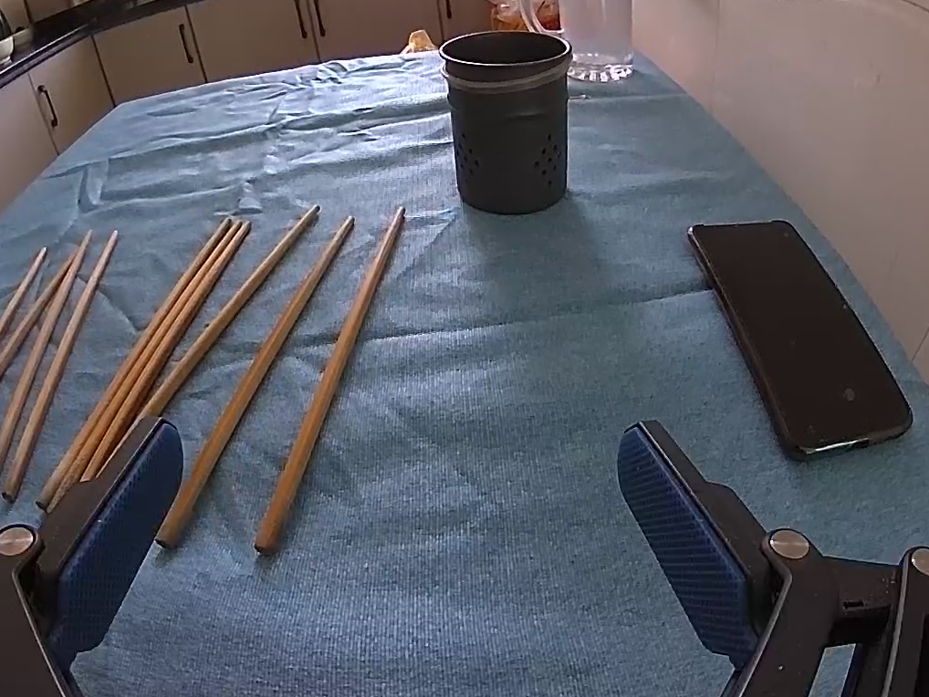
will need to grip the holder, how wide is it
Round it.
about 7cm

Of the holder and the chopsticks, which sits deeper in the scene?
the holder

